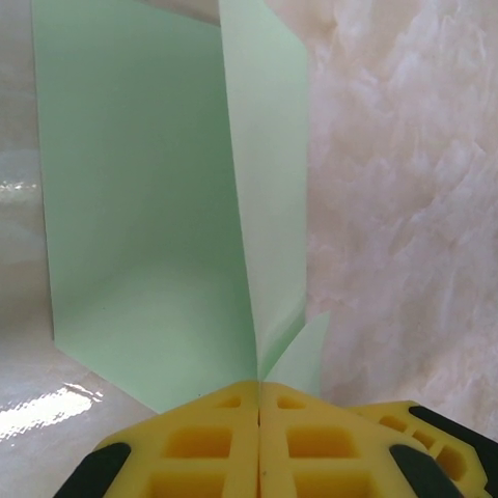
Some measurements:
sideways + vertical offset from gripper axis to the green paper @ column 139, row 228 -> 37 millimetres left, then 24 millimetres up
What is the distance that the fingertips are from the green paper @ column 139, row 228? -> Approximately 63 millimetres
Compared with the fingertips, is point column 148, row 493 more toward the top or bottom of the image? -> Bottom
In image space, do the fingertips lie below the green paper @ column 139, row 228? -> Yes
